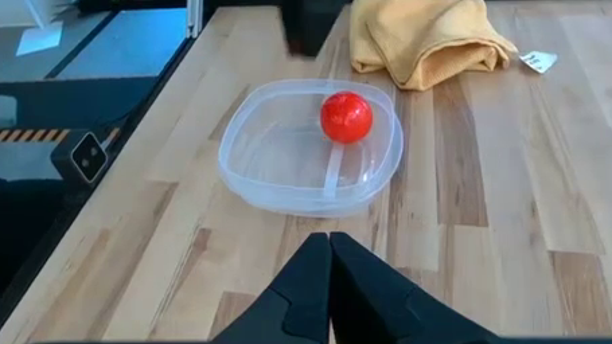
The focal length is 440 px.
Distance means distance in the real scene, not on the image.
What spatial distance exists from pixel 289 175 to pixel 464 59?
273mm

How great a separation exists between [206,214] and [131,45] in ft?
7.445

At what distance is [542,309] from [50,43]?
2.891 m

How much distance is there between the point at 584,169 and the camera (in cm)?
43.9

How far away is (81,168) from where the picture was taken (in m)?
0.453

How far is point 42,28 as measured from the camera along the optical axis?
268.1 cm

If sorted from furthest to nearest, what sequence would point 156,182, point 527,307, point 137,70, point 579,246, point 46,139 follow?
point 137,70 → point 46,139 → point 156,182 → point 579,246 → point 527,307

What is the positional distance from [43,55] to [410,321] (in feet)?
9.416

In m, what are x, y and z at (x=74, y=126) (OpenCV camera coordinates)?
(-1.023, -0.199, 1.884)

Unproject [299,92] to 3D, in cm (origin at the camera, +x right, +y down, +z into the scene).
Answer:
(-0.9, -10.3, 56.4)

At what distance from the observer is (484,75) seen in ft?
1.859

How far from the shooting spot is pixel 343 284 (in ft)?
0.275

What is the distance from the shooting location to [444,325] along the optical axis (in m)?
0.061

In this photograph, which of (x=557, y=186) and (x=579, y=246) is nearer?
(x=579, y=246)

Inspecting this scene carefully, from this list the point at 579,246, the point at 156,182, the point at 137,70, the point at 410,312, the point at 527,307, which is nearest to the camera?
the point at 410,312

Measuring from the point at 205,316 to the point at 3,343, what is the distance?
17.1cm

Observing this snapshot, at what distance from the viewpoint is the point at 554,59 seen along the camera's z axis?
578 mm

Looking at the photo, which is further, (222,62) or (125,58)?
(125,58)

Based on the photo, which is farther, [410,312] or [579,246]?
[579,246]

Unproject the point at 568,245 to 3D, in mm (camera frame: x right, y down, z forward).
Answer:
(224, 63, 379)

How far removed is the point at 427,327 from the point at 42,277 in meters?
0.432

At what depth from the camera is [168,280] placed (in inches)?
15.12

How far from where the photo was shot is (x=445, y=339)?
2.28 inches
